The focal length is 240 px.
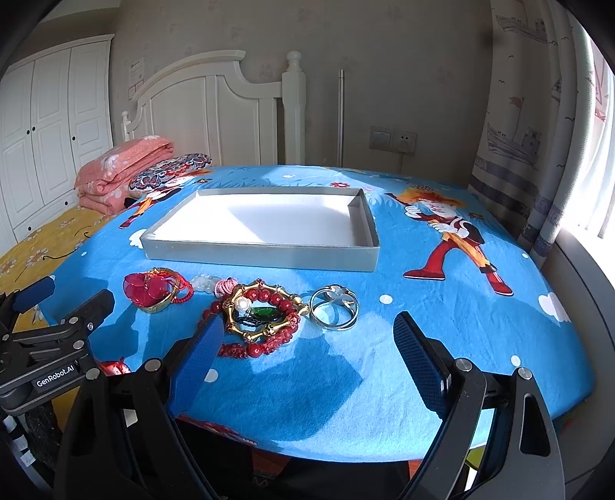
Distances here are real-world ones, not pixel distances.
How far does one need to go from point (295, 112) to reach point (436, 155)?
0.553 m

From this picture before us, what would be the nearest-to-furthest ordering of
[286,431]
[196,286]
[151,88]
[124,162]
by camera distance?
1. [286,431]
2. [196,286]
3. [124,162]
4. [151,88]

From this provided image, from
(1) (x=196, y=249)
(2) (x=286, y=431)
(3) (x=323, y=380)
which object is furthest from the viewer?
(1) (x=196, y=249)

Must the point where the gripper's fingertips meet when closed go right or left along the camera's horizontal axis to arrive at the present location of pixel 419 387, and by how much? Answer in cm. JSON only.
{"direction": "right", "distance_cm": 4.3}

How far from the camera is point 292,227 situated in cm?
32.2

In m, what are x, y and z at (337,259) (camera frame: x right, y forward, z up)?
(0.028, 0.240, -0.005)

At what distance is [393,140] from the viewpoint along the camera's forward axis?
2.527 ft

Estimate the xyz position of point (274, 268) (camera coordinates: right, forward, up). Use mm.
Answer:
(-38, 255, -15)

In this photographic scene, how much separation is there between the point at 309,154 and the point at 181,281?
33.23 inches

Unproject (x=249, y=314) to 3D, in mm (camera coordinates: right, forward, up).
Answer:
(-52, 197, -52)

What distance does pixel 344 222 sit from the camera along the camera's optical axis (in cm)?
33.2

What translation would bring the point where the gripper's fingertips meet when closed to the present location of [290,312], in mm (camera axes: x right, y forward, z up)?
(-16, 54, -10)

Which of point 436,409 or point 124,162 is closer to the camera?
point 436,409

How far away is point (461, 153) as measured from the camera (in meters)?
0.682

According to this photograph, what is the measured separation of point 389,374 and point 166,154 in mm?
1447

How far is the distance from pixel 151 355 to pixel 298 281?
0.160 m

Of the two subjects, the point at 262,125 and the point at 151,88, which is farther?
the point at 151,88

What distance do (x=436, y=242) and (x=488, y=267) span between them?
0.277ft

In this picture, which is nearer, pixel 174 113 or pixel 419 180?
pixel 419 180

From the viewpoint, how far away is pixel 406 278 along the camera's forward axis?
0.239 meters

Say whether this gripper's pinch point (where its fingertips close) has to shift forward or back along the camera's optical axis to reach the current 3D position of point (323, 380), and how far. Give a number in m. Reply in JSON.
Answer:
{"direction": "forward", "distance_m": 0.022}

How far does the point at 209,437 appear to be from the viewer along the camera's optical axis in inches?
4.58

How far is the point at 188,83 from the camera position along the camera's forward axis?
87.8 centimetres

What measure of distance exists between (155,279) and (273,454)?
0.632ft

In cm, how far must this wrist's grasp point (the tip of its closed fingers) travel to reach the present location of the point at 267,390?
6.7

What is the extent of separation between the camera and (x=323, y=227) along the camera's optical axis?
0.324m

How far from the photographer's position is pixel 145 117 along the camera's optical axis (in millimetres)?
1111
